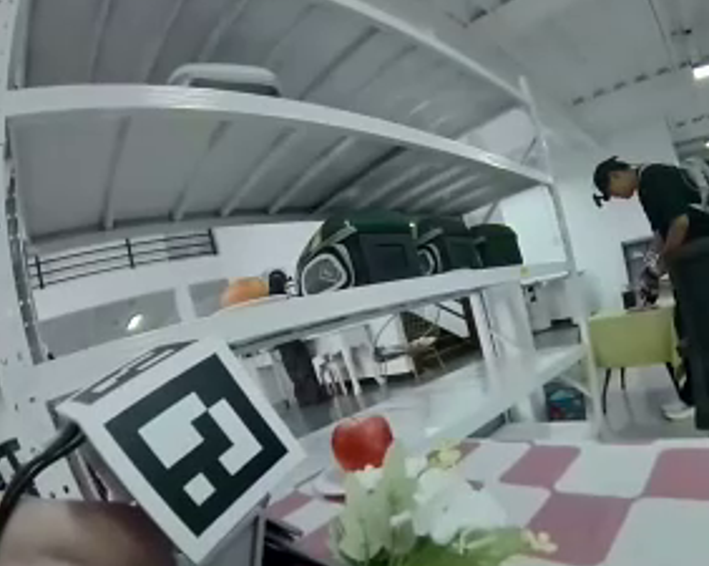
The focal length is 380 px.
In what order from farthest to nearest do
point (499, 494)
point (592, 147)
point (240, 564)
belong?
point (592, 147) → point (499, 494) → point (240, 564)

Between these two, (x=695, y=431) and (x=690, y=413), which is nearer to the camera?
(x=695, y=431)

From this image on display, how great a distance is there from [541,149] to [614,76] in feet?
8.564

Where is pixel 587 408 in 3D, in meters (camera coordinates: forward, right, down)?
(1.824, 1.329, 0.684)

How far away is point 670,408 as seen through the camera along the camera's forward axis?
1.638m

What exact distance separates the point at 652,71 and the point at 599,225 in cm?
200.8

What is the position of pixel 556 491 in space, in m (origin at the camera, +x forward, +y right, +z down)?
(0.252, 0.165, 0.172)

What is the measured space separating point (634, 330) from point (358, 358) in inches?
124.89

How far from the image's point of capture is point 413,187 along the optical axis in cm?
151.9

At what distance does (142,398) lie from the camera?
0.455 ft

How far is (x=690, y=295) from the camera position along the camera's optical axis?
0.816 meters

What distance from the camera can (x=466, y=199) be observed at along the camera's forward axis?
1810mm

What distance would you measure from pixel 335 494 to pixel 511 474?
212 millimetres

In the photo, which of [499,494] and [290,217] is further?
[290,217]

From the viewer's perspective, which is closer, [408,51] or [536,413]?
[408,51]

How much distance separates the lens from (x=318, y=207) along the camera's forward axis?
152.3 centimetres

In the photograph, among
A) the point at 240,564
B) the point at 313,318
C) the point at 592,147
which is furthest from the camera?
the point at 592,147

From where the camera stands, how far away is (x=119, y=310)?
6.341 metres

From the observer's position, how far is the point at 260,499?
0.462 ft

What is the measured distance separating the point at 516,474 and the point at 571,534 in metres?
0.122

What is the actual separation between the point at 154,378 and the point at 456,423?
911 mm

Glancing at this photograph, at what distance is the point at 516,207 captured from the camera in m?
5.181

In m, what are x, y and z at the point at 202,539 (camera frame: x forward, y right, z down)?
(0.121, -0.062, 0.089)
